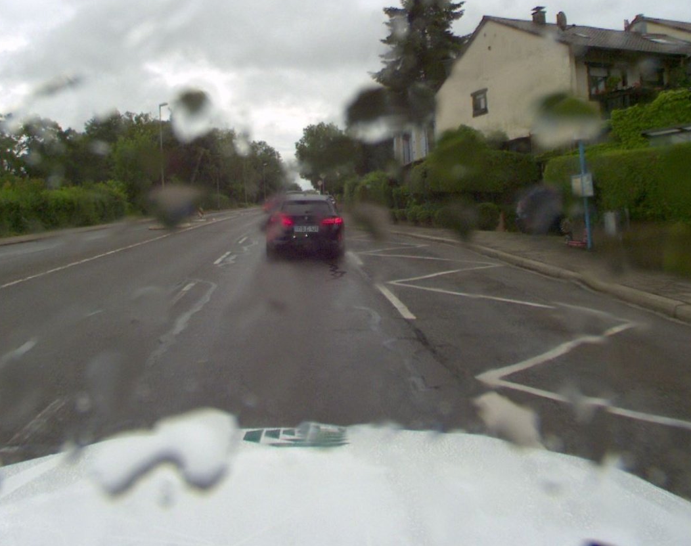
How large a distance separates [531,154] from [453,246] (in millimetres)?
8916

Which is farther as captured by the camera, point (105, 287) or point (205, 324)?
point (105, 287)

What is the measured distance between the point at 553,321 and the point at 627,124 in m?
16.1

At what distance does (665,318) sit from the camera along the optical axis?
8006 mm

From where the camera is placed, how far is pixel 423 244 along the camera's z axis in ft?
61.2

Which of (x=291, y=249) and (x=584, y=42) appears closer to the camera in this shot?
(x=291, y=249)

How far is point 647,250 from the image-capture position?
12873 millimetres

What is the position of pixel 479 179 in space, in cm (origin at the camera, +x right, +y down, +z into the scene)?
(493, -357, 2432)

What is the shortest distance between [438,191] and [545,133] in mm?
4516

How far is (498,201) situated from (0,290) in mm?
19324

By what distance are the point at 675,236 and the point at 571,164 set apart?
3.81 meters

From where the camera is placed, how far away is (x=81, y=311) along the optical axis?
324 inches

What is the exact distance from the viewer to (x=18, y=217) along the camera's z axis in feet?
98.5

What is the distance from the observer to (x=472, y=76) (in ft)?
102

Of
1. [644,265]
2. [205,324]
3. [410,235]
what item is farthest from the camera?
[410,235]

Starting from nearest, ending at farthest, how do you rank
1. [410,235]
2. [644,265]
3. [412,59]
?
[644,265] → [410,235] → [412,59]

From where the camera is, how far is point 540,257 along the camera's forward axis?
13063 mm

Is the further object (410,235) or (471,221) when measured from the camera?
(471,221)

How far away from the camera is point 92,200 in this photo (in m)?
40.4

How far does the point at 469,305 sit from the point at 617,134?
15587 millimetres

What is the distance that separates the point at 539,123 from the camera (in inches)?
996

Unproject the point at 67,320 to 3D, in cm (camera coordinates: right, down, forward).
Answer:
(-351, 56, 782)

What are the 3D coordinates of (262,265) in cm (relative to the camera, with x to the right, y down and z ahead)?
(-190, -21, 1406)
